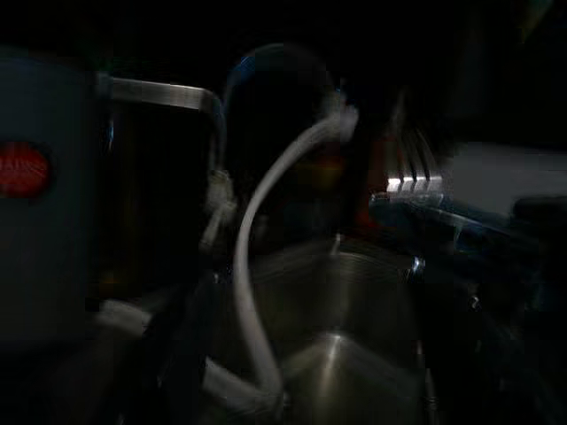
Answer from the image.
- depth of pixel (146, 98)
[cm] A rough figure will do. Say it as you would aloud.
- Thirty-four centimetres
- What is the Euclidean distance between pixel (42, 191) and pixel (496, 351) (cm)? A rough figure will do. Say it as you would aloud.
- Thirty-two centimetres
- Find the depth of pixel (23, 226). [cm] A rough figure will do. Say it as you would aloud.
- Twenty-eight centimetres
- Give the depth of pixel (32, 222) relative to the camera. [cm] A rough figure will do. Say it as you would aloud.
- Twenty-nine centimetres
- At what distance from the camera does pixel (42, 191) appear (cm)? A rough figure will do. Say it as you would aloud.
- Twenty-eight centimetres
- In this image, which is closer: pixel (331, 180) or pixel (15, 230)?
- Pixel (15, 230)
- Find the distance between pixel (496, 351) and the camera. [cm] A rough figure will do. Say it as you would aloud.
- Seven centimetres
